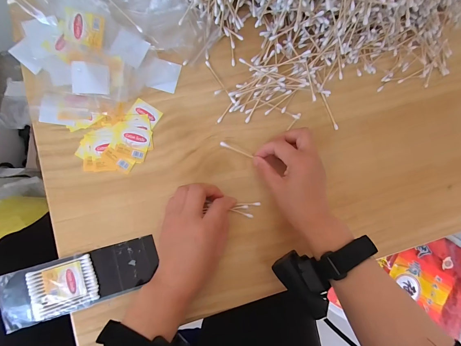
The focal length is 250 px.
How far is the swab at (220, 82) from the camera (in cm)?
34.7
